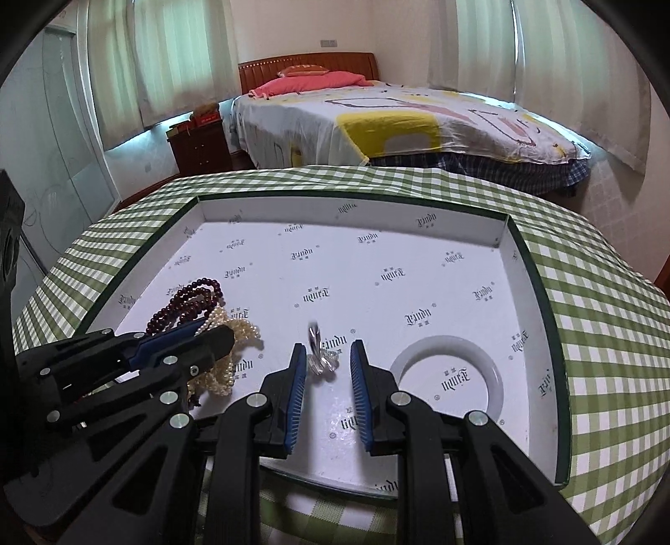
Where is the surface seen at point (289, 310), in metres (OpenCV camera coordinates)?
(-0.026, 0.015, 0.173)

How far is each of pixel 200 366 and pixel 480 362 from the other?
0.15 m

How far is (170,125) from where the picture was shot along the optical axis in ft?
5.24

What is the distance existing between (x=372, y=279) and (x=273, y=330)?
0.08 meters

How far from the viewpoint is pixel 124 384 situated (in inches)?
2.75

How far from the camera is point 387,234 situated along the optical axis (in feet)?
0.72

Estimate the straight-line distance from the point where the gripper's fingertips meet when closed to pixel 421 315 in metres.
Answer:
0.07

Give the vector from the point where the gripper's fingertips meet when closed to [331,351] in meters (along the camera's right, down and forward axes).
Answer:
(0.002, 0.001, 0.019)

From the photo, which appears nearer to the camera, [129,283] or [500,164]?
[129,283]

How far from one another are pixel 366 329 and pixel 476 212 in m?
0.14

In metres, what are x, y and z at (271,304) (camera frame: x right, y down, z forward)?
(-0.039, 0.012, 0.178)

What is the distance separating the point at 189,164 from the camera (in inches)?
65.24

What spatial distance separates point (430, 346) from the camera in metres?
0.14

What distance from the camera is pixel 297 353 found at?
0.366 ft

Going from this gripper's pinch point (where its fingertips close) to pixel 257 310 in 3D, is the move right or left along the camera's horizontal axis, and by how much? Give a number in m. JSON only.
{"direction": "left", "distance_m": 0.050}

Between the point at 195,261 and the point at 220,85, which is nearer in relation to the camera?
the point at 195,261

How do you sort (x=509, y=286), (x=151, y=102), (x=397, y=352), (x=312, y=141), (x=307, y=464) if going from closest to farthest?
(x=307, y=464)
(x=397, y=352)
(x=509, y=286)
(x=312, y=141)
(x=151, y=102)

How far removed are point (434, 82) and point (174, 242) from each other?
2.12 meters

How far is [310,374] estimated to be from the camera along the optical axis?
0.458ft

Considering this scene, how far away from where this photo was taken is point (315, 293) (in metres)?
0.18

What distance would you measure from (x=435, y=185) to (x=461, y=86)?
1.64 metres

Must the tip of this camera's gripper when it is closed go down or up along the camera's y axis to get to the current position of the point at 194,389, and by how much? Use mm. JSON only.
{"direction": "down", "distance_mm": 23}

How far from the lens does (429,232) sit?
8.38 inches

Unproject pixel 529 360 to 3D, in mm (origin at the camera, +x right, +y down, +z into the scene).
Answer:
(126, 45, 119)

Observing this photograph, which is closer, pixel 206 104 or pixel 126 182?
pixel 206 104

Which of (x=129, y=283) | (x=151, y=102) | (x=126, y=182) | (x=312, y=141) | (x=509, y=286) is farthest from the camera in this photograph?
(x=126, y=182)

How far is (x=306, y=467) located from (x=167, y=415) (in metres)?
0.07
